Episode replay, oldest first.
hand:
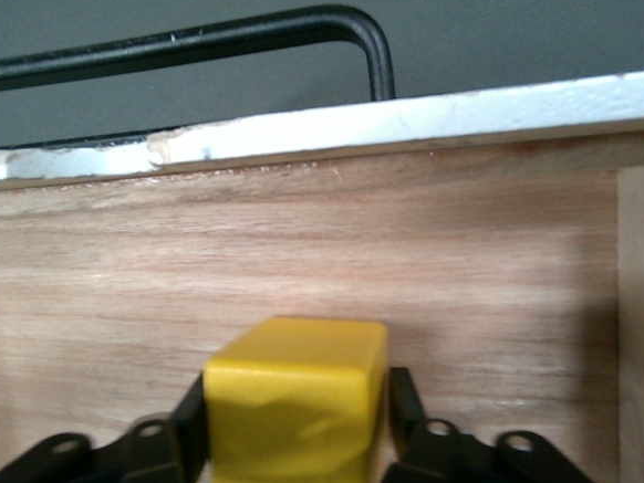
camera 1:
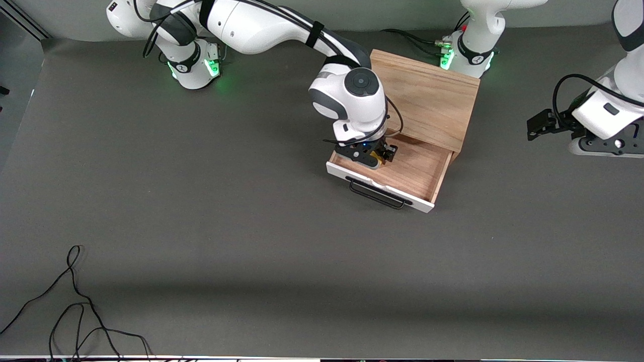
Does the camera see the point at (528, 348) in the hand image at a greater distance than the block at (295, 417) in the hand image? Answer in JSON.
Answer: {"value": true}
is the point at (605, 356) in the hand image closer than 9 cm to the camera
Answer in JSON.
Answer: {"value": false}
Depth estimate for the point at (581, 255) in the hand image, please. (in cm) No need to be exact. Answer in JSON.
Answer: {"value_cm": 16}
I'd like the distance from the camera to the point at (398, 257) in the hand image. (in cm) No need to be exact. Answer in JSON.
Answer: {"value_cm": 17}
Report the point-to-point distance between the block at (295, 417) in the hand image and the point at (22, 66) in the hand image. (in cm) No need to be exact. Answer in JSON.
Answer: {"value_cm": 15}
